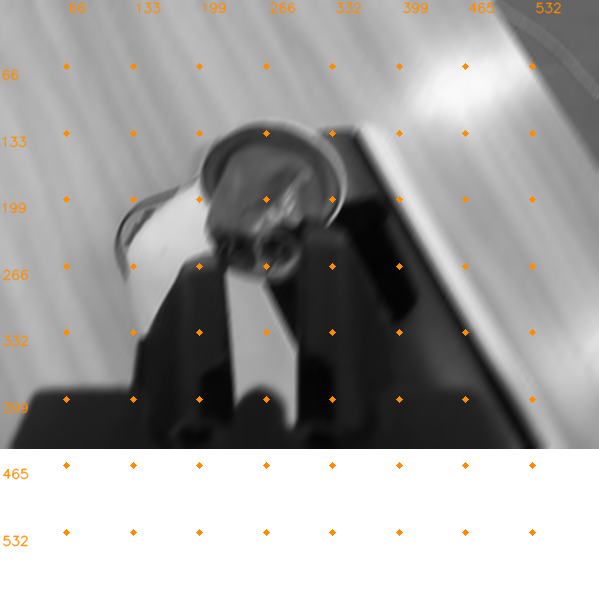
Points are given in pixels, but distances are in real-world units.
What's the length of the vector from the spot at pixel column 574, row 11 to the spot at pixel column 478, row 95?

152.3cm

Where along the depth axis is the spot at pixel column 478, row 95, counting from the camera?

47.5cm

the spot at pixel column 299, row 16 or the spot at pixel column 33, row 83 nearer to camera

the spot at pixel column 33, row 83

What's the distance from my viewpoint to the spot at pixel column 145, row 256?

15.7cm

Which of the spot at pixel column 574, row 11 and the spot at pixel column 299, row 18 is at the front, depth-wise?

the spot at pixel column 299, row 18

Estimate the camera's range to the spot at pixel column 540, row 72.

160.0cm

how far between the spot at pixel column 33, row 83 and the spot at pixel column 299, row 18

21.6cm

